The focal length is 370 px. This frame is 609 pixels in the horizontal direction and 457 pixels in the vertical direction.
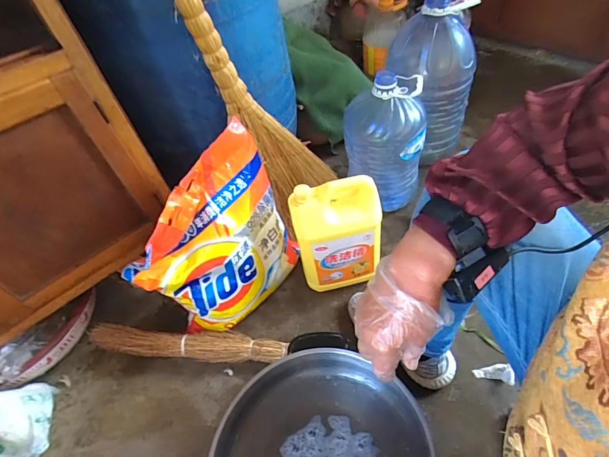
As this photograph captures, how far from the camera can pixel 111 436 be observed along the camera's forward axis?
72.4cm

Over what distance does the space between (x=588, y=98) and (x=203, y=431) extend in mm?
768

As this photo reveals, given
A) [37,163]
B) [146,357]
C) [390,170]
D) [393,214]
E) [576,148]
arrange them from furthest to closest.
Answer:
[393,214]
[390,170]
[146,357]
[37,163]
[576,148]

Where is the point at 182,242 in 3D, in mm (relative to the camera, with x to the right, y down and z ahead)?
(-221, 25, 700)

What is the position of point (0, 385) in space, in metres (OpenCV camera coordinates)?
(-0.538, 0.279, 0.708)

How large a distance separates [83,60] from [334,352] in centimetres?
57.2

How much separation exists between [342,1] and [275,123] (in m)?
0.785

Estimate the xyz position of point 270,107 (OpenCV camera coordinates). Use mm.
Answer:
(-75, -281, 864)

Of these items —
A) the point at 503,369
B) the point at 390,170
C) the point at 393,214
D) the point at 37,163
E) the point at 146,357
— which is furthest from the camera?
the point at 393,214

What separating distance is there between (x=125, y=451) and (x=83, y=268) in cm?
34.3

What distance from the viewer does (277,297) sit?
2.855 ft

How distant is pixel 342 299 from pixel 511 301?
1.487 feet

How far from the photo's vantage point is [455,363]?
0.685 metres

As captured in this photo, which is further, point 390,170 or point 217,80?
point 390,170

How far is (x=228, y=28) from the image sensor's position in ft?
2.298

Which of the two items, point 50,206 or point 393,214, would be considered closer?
point 50,206

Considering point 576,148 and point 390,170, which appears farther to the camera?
point 390,170

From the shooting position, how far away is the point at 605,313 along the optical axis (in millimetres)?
207

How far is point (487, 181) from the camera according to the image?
339 mm

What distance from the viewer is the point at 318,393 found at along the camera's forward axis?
0.627 metres

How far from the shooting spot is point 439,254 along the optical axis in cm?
34.0

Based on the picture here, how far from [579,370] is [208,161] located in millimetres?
597

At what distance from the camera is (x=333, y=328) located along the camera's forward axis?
795 millimetres
